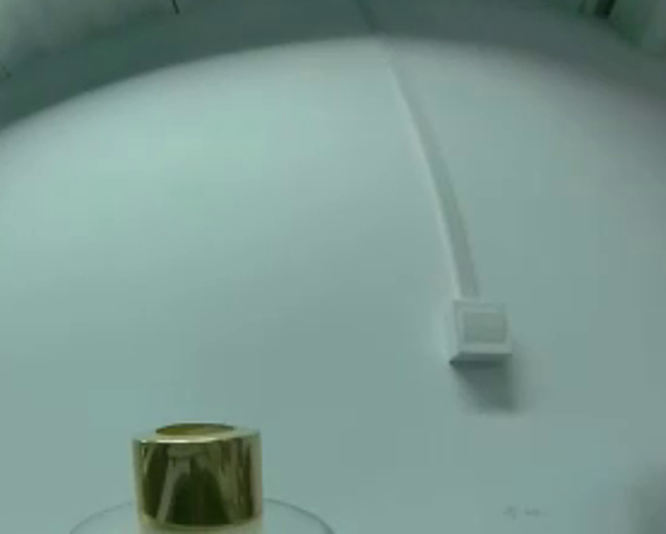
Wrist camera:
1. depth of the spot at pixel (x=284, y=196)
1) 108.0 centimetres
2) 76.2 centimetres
2
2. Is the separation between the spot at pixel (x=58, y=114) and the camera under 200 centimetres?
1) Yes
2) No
1
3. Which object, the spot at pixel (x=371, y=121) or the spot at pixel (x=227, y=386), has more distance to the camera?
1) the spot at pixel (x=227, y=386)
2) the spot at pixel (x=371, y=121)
2
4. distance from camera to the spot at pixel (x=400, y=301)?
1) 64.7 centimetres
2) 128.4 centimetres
1
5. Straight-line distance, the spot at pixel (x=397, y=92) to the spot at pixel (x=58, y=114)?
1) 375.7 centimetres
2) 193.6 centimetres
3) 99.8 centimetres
3
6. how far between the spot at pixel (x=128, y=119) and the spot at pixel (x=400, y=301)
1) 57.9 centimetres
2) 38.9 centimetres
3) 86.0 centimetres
3
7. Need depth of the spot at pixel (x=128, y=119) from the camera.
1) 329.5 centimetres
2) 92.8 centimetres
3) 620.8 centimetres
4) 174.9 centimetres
2
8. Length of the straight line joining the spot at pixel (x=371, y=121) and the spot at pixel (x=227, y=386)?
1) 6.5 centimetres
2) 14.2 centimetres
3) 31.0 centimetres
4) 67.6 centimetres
4
